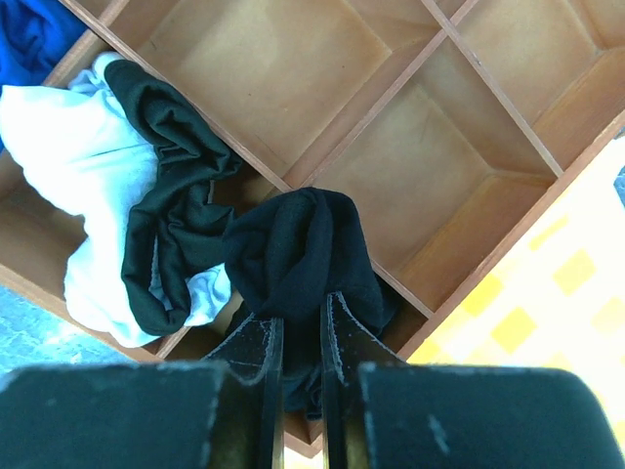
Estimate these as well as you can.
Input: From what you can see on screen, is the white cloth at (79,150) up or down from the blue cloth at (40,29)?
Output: down
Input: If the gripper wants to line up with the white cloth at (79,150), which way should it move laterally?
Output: left
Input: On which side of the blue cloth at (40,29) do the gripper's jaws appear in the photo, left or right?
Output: right
